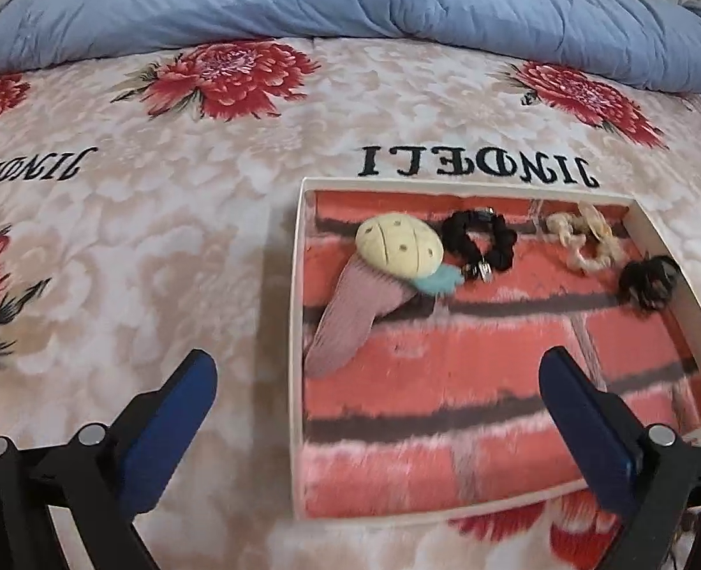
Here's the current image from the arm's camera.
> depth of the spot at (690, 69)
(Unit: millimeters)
517 millimeters
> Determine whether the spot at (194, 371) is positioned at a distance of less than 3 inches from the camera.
No
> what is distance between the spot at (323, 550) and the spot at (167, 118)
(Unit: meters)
0.451 meters
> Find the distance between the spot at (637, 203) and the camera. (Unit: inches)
12.3 inches
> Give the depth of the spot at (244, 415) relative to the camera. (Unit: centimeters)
21.6 centimeters
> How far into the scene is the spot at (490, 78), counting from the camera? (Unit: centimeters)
51.7 centimeters
